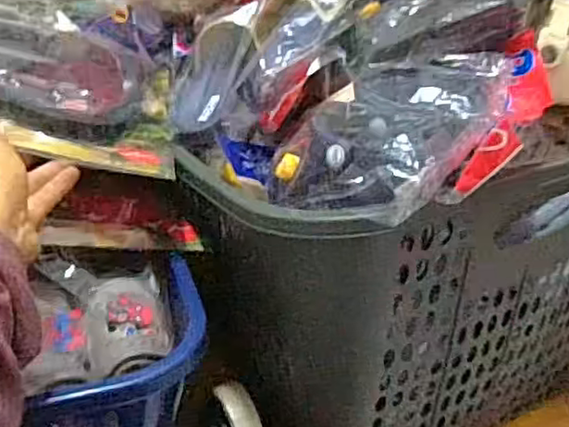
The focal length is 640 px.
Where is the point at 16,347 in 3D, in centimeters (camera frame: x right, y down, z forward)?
(-13.9, 7.0, 34.3)

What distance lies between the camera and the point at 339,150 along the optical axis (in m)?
0.40

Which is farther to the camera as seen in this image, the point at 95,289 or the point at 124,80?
the point at 124,80

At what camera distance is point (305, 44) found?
443mm

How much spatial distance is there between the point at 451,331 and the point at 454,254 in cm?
8.4

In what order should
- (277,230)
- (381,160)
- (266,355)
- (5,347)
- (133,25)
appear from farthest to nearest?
1. (133,25)
2. (266,355)
3. (277,230)
4. (381,160)
5. (5,347)

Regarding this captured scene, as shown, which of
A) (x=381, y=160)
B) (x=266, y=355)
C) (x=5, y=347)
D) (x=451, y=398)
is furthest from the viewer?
(x=266, y=355)

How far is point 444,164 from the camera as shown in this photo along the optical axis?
38.2 cm

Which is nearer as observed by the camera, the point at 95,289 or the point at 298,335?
the point at 95,289

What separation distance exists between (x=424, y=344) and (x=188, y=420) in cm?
26.8

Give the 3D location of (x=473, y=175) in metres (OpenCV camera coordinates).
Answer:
(0.113, -0.023, 0.375)

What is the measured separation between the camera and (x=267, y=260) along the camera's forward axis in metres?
0.61

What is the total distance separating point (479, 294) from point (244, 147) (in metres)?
0.22

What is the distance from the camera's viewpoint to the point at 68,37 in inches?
23.65

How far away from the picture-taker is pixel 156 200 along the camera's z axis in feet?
1.76

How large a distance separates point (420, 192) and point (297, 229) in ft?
0.30

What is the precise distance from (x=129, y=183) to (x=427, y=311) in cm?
26.0

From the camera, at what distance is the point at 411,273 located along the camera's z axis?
449 mm

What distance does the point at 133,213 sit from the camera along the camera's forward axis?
0.52 m

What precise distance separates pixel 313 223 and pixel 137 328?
0.17 metres

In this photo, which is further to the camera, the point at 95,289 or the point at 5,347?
the point at 95,289

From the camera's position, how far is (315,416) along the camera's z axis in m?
0.60

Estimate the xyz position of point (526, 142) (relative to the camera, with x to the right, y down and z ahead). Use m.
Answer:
(0.218, -0.064, 0.563)
